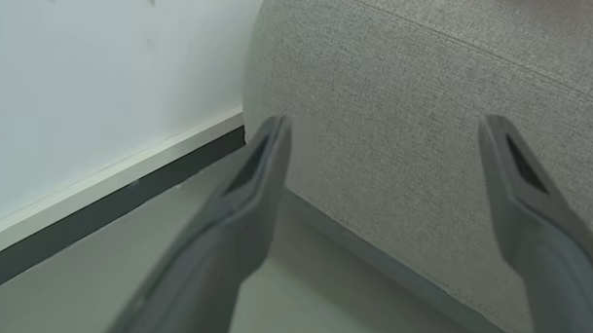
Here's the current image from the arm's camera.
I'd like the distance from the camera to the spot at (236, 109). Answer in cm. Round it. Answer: Approximately 66 cm.
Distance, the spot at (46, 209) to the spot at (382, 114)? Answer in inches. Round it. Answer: Approximately 14 in.
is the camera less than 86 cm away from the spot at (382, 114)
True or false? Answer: True.
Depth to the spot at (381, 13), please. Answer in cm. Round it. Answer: Approximately 37 cm.
